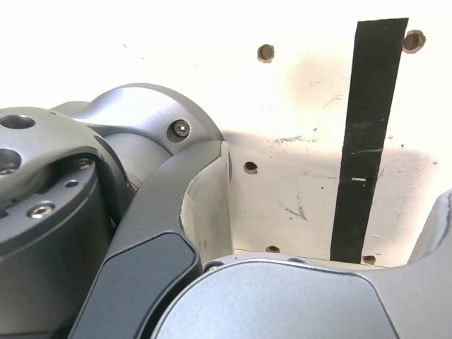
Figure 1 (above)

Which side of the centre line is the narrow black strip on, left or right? right
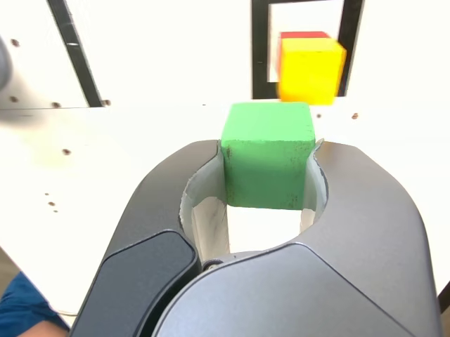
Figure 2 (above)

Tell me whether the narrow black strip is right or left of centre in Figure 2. left
